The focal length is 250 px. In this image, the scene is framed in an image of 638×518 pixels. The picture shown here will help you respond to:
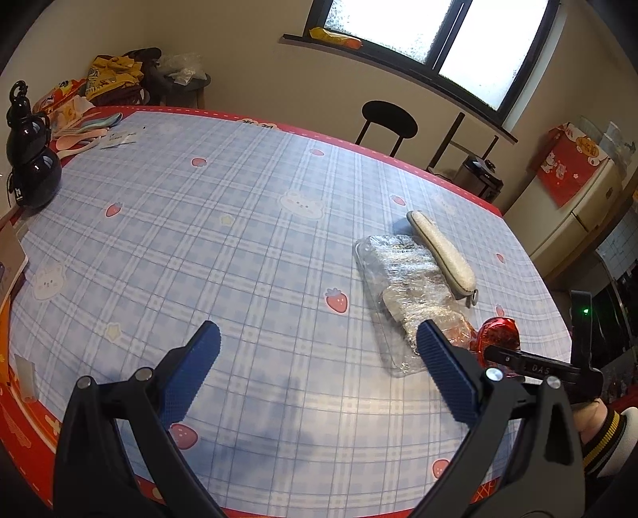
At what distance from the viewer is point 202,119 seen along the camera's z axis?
1.458ft

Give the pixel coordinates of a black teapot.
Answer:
(32, 167)

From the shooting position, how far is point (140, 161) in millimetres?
314

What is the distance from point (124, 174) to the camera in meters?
0.288

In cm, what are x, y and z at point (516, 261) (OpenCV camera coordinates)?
(46.9, 1.5, 44.5)

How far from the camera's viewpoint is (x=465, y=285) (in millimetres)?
304

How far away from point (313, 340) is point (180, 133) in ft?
1.495

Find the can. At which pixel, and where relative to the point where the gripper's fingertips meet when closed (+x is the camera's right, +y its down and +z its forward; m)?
(499, 335), offset (0.237, 0.071, 0.116)

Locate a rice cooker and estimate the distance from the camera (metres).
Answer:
[483,179], 1.045 metres

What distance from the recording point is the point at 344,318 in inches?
9.95

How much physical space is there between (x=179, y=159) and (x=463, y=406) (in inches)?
17.76

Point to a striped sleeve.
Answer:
(602, 434)

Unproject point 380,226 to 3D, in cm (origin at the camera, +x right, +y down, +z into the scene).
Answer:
(9.2, -4.3, 36.5)

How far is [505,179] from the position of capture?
141.5cm

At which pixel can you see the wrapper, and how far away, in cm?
(403, 287), 27.2 cm

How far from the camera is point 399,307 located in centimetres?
26.1

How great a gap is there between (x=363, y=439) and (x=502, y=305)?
33.6 cm

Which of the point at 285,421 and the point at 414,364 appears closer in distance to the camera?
the point at 285,421

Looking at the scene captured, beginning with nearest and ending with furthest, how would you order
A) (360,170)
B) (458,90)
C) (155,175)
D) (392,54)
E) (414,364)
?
(414,364) → (155,175) → (360,170) → (392,54) → (458,90)

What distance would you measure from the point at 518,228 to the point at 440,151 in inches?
33.68

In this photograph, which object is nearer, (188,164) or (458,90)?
(188,164)

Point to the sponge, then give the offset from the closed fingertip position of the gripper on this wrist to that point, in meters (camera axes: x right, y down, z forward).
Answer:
(443, 251), offset (0.176, -0.039, 0.188)

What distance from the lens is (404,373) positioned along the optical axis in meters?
0.228
